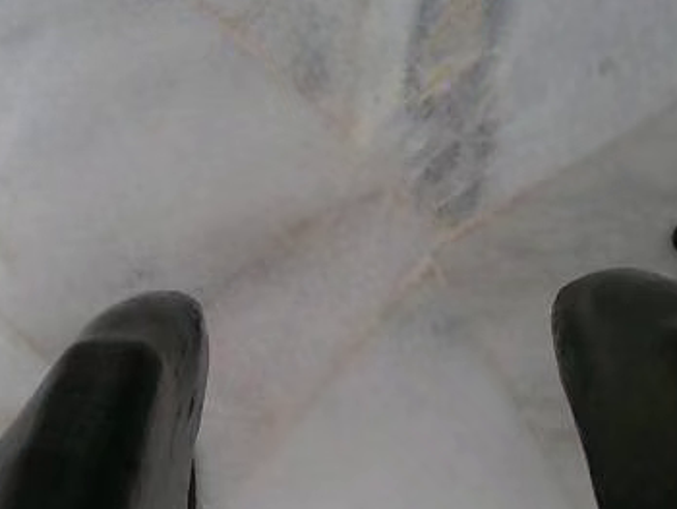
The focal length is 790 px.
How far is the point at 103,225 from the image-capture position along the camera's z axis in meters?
0.65

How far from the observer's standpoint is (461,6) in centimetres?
70.3

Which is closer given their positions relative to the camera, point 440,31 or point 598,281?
point 598,281

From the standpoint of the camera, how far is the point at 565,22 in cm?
71.2

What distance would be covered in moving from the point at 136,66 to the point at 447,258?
0.31 m

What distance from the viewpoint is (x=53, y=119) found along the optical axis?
2.152 feet

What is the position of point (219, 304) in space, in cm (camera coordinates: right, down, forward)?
(-10.0, 4.1, 64.7)

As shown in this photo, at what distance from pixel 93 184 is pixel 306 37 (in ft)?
0.72

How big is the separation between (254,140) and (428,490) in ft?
1.07

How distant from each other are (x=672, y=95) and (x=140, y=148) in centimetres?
45.8

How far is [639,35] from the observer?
71.9 centimetres

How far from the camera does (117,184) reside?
0.65 m

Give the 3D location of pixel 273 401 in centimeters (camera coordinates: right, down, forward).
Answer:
(-5.5, 12.1, 64.4)

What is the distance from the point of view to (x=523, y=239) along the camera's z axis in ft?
2.24

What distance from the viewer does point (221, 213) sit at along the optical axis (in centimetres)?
65.9

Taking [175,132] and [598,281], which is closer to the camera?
[598,281]

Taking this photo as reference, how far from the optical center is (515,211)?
26.99 inches

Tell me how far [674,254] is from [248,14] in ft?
1.36

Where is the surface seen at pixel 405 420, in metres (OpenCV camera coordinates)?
(0.054, 0.138, 0.653)

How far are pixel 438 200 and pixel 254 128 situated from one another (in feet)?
0.55

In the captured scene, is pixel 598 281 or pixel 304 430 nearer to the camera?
pixel 598 281
